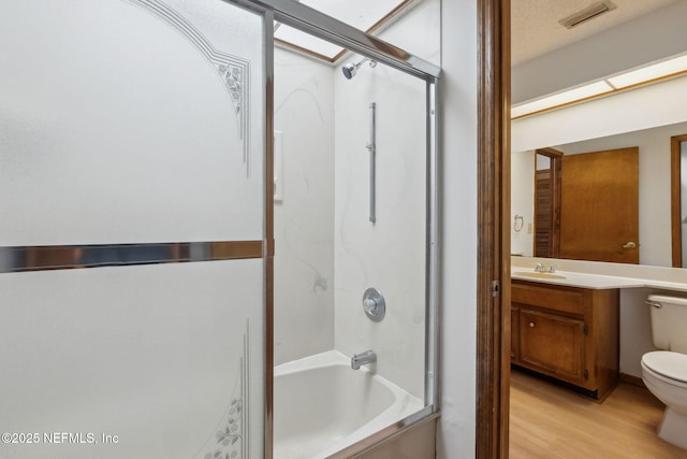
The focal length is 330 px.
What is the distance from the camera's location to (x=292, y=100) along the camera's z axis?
6.26 ft

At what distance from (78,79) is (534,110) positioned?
312 cm

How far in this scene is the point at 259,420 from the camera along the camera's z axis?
0.98 metres

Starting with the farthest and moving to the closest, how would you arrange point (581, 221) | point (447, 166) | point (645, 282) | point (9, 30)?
point (581, 221) → point (645, 282) → point (447, 166) → point (9, 30)

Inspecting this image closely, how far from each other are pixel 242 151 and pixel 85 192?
0.38m

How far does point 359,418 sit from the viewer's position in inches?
67.4

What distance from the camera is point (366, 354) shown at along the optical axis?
1.77 metres

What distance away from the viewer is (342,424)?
1763 millimetres

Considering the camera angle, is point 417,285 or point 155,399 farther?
point 417,285

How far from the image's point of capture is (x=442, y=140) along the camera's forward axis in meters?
1.42

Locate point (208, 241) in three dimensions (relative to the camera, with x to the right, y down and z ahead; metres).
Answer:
(-0.37, 0.03, 0.90)

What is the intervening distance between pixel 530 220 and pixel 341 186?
188cm

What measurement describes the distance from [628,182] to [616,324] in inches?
40.9

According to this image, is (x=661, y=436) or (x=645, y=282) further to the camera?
(x=645, y=282)

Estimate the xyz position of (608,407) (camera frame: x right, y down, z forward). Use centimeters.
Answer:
(168, 113, 207)

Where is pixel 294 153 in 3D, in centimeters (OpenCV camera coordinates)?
(-29, -45, 195)

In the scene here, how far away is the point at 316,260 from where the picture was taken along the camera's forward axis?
203 cm

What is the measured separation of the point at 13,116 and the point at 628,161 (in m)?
3.25

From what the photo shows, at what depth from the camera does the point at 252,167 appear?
96cm

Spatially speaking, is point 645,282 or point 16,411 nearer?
point 16,411

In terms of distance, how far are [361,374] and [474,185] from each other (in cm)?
116

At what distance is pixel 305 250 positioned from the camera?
1995 mm

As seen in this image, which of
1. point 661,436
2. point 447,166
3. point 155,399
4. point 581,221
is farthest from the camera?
point 581,221
